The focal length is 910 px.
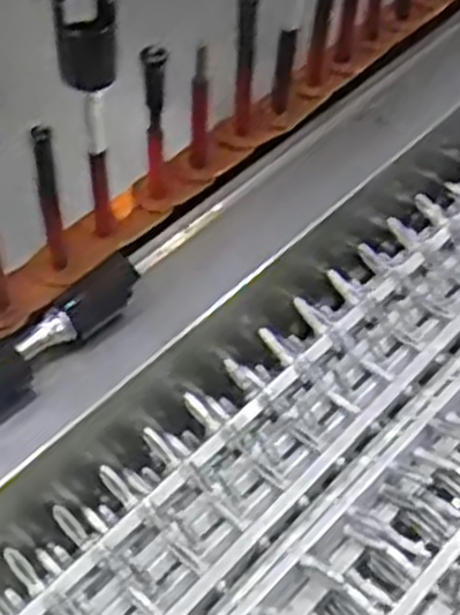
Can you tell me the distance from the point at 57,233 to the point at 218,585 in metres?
0.289

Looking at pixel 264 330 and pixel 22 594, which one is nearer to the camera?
pixel 22 594

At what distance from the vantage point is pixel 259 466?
28.73 inches

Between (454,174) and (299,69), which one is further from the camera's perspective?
(454,174)

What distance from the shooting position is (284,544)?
0.702 m

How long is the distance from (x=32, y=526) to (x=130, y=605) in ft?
0.333

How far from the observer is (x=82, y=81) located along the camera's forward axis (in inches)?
23.93

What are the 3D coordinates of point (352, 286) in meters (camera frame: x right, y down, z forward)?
(0.116, -0.020, 0.857)

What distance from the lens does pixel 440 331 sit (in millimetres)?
808

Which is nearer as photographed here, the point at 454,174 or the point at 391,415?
the point at 391,415

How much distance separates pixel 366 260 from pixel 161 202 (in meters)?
0.227

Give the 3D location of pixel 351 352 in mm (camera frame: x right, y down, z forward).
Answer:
(106, 39, 797)

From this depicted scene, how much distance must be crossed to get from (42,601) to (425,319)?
0.404m

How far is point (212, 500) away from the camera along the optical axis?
711 mm

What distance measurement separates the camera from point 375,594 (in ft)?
2.250

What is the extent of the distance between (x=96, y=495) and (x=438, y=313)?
0.341 m

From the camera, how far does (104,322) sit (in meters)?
0.712

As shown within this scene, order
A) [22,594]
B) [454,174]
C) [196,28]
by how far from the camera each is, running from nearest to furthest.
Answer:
1. [22,594]
2. [196,28]
3. [454,174]

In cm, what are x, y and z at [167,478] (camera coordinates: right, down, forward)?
(-4.9, 13.4, 71.8)

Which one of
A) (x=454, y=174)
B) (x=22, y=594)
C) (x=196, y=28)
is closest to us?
(x=22, y=594)

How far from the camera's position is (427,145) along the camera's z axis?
3.175ft

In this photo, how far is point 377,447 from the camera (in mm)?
769
